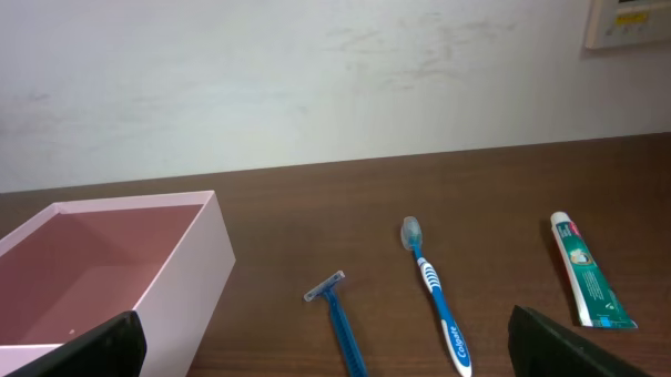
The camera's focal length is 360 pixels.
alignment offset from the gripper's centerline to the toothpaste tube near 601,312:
right: 9 inches and down: 5 inches
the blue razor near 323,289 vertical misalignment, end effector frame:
down: 6 inches
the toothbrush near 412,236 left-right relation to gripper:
right
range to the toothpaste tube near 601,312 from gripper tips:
11 inches
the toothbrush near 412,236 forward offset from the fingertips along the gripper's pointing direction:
10 inches
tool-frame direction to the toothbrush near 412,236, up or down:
down
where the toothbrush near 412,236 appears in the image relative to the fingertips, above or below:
above
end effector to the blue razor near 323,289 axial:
8 inches
